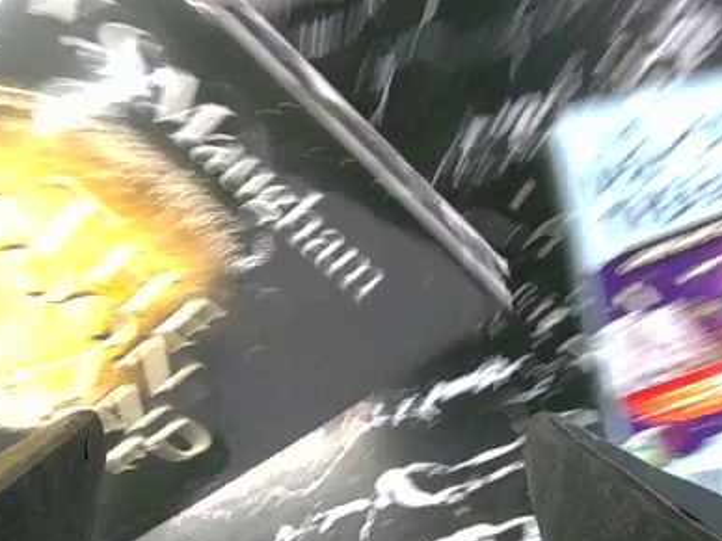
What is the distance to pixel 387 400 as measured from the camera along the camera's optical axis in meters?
0.35

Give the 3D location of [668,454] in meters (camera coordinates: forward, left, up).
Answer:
(0.318, -0.134, -0.081)

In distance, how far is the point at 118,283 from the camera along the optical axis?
0.524ft

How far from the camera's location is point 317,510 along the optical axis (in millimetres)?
345

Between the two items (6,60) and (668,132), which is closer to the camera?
(6,60)

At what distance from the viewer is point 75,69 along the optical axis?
0.429 feet

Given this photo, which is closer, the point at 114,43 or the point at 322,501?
the point at 114,43

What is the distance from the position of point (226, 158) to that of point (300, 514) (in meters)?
0.25

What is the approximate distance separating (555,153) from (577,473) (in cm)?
25.4

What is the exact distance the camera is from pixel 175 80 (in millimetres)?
132

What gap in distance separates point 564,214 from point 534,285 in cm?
3.5

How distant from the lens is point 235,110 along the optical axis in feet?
0.44

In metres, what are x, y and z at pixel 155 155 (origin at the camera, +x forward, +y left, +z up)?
(0.139, 0.039, 0.022)

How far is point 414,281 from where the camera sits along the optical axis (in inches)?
6.19

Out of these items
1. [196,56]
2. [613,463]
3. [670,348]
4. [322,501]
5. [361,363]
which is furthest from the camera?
[322,501]

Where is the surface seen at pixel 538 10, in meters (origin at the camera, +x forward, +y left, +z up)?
(0.358, -0.083, 0.122)

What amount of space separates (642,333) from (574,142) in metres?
0.09

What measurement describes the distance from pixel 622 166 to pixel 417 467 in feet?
0.54

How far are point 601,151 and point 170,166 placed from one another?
0.793 feet

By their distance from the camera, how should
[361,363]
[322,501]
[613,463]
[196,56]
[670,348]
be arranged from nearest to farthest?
1. [613,463]
2. [196,56]
3. [361,363]
4. [670,348]
5. [322,501]

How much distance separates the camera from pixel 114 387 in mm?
180

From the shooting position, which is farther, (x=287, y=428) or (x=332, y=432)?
(x=332, y=432)

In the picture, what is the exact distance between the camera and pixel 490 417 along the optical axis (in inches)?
13.50
